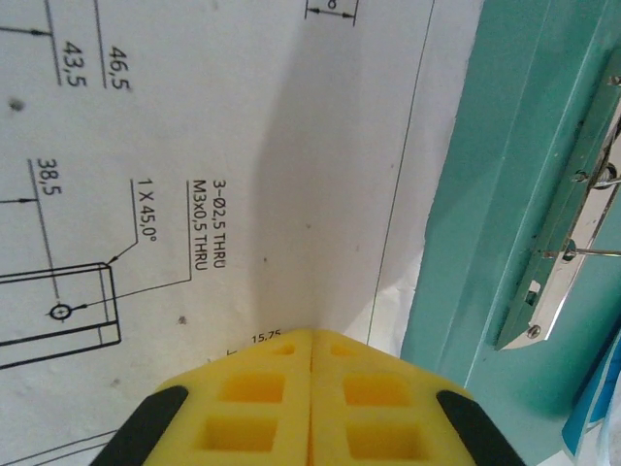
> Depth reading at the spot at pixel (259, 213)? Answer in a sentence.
The camera is separated from the spot at pixel (259, 213) by 71 mm.
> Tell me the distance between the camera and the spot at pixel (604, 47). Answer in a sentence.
From the viewpoint of this photo, the spot at pixel (604, 47) is 92 mm away.
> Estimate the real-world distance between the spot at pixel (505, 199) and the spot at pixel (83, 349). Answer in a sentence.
The segment joining the spot at pixel (505, 199) and the spot at pixel (83, 349) has a length of 103 mm.
